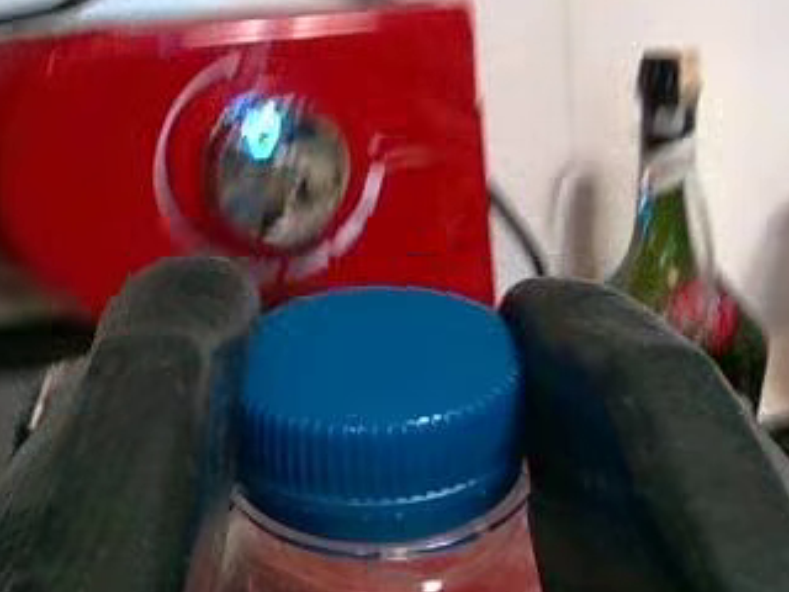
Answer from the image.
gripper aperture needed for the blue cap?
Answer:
0.02 meters
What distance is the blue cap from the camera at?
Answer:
0.08 meters
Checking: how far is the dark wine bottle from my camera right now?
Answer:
0.52 meters
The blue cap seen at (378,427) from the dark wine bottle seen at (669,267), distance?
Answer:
0.48 meters
